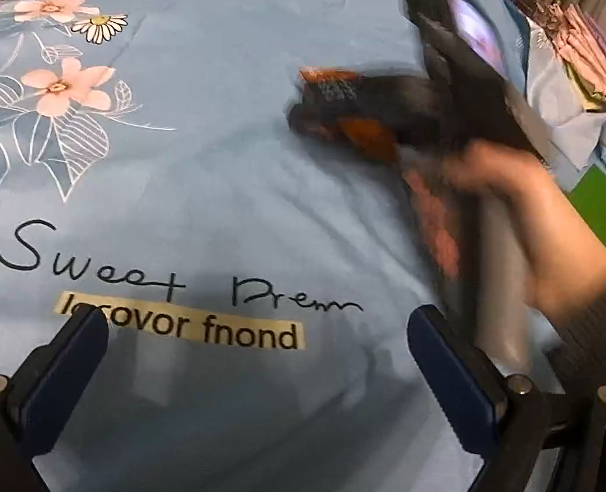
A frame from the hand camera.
Is the gap between the camera and the spot at pixel (23, 71) smaller than 0.1 m? (Y/N)

N

Determine the distance from the spot at pixel (451, 140) to the spot at pixel (64, 374).

0.163 m

Is the separation between the spot at pixel (64, 374) and the camera under 0.04 m? (Y/N)

N

I'm trying to tell which is farther from the camera, the spot at pixel (451, 140) or the spot at pixel (150, 463).

the spot at pixel (451, 140)

Farther one, the spot at pixel (289, 160) or the spot at pixel (286, 234)?

the spot at pixel (289, 160)

Find the depth of the spot at pixel (76, 440).

0.094 m

Distance of the spot at pixel (150, 463) relative to the spot at pixel (23, 71)?

0.285 m

